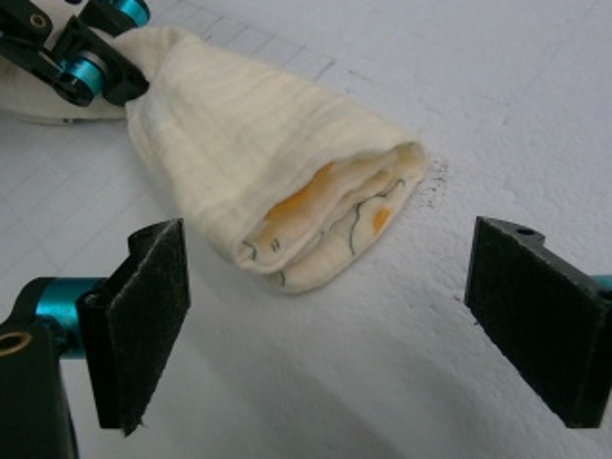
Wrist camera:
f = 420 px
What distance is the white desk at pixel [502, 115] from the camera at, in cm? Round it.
It's roughly 15 cm from the lens.

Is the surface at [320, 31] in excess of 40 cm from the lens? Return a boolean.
false

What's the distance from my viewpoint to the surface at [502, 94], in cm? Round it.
Depth: 16 cm.

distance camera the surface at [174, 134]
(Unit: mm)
The depth is 137 mm.

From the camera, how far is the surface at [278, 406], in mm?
About 115 mm.

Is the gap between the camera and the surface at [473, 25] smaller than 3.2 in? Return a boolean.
false

